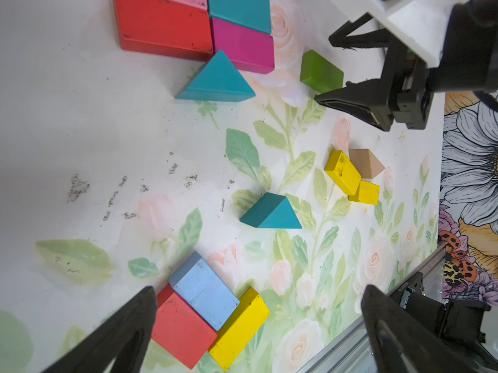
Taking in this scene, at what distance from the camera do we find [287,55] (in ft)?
0.72

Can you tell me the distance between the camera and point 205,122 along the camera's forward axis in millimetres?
178

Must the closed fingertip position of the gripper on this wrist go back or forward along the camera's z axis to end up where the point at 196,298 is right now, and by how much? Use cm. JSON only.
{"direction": "forward", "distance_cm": 7.7}

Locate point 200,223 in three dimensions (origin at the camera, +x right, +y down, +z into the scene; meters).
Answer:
(-0.041, 0.029, 0.183)

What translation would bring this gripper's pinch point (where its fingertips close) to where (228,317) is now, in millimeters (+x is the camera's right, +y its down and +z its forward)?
(-24, 61, 95)

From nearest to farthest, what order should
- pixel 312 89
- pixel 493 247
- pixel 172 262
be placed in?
pixel 172 262
pixel 312 89
pixel 493 247

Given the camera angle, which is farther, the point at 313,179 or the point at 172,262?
the point at 313,179

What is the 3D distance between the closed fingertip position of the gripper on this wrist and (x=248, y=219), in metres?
0.10

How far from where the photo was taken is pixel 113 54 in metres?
0.14

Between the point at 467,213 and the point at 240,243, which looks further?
the point at 467,213

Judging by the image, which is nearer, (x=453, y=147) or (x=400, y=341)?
(x=400, y=341)

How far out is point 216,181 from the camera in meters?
0.19

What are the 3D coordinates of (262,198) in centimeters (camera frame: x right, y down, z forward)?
(1.4, 1.1, 21.4)

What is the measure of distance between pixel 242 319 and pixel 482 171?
28.09 inches

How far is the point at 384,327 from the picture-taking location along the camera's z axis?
0.260 feet

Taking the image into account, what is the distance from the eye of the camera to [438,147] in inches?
19.64

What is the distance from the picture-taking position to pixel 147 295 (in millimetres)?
93

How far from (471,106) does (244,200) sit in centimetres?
70.7

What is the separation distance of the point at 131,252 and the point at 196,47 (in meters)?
0.15

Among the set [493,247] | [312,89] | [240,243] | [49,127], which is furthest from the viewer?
[493,247]

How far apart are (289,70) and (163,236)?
197mm

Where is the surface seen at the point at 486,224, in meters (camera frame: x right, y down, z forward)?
(0.629, 0.096, 0.518)

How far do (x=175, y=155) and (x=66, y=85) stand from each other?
7.2 centimetres

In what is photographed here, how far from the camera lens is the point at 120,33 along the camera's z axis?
0.13 metres

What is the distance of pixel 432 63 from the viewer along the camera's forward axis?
151mm

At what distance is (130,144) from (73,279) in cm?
8.8

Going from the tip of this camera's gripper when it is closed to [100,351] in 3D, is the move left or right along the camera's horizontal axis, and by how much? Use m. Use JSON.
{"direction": "left", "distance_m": 0.051}
